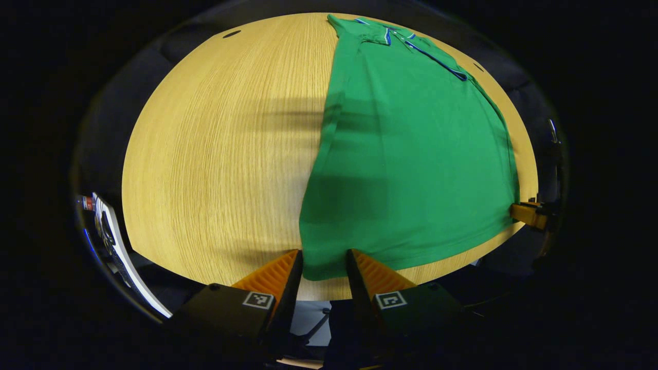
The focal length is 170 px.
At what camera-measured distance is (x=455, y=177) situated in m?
0.14

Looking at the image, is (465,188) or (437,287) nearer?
(437,287)

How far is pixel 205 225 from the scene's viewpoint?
0.12 meters

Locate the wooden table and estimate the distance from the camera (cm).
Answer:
[216, 154], 12.9 cm

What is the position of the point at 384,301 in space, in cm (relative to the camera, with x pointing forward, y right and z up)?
(6.0, 2.9, -6.5)

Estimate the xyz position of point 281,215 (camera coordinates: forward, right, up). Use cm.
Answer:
(13.0, -3.8, -2.5)

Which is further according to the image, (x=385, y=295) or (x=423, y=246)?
(x=423, y=246)

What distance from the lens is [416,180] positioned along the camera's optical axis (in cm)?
13.6

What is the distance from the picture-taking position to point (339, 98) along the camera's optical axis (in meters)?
0.14

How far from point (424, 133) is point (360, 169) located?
3.40 inches

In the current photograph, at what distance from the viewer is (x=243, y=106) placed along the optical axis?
0.441 ft

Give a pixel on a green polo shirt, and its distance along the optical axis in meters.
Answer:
[411, 154], 0.137 meters

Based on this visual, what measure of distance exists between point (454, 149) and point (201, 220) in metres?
0.28

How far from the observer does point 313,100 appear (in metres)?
0.14

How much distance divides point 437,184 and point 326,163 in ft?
0.36

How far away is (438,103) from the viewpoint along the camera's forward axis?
14.4cm

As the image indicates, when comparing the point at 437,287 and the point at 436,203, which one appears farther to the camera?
the point at 436,203

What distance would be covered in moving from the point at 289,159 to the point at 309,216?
2.20 inches

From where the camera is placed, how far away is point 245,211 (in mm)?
128
